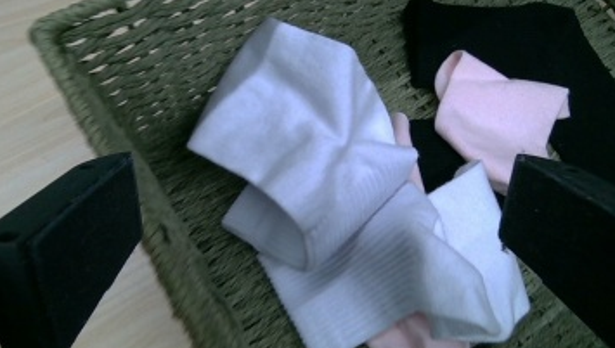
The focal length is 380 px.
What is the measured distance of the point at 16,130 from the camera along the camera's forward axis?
0.759 feet

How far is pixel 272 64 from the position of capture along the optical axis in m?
0.189

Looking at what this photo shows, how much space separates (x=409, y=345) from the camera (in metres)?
0.203

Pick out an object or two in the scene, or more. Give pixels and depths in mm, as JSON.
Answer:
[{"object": "black sock", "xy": [534, 37], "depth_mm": 288}, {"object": "white socks", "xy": [309, 148], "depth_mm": 172}, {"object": "pink sock", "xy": [496, 115], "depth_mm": 253}]

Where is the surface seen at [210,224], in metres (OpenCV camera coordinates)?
(-0.059, 0.030, 0.225)

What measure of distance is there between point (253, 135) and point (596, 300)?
5.73 inches

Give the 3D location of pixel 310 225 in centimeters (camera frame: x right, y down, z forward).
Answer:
(0.1, 2.3, 16.5)

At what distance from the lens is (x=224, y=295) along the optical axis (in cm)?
21.3

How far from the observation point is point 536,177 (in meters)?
0.084

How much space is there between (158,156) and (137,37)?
9.2 centimetres

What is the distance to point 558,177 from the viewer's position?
0.079 m

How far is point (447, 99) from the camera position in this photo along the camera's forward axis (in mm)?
251

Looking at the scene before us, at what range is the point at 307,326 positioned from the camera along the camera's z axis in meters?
0.203

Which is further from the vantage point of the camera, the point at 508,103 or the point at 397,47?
the point at 397,47

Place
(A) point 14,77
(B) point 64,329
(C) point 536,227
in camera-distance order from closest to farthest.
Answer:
(B) point 64,329 < (C) point 536,227 < (A) point 14,77

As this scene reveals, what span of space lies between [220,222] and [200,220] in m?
0.013

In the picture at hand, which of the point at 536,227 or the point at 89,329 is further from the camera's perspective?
the point at 89,329
